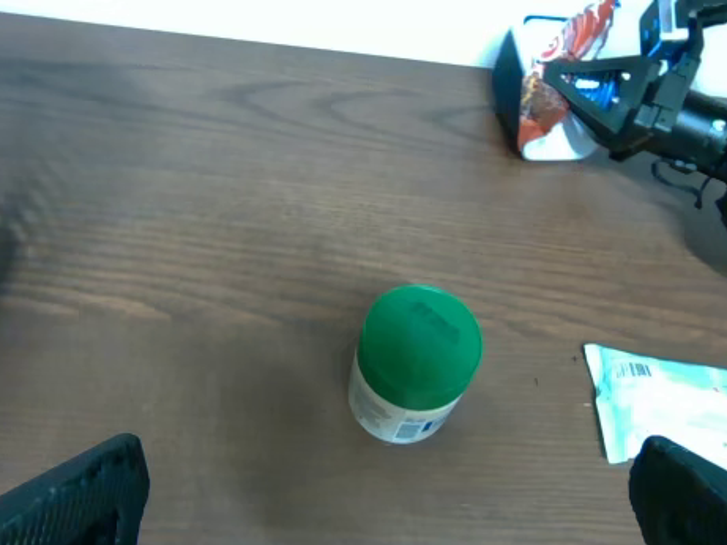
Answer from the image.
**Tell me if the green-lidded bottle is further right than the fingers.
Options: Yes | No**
Yes

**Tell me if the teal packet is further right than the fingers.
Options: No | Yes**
Yes

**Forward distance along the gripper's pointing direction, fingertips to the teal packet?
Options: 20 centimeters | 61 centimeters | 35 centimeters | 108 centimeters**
20 centimeters

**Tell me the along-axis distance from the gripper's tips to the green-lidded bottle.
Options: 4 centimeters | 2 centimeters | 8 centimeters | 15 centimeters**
15 centimeters

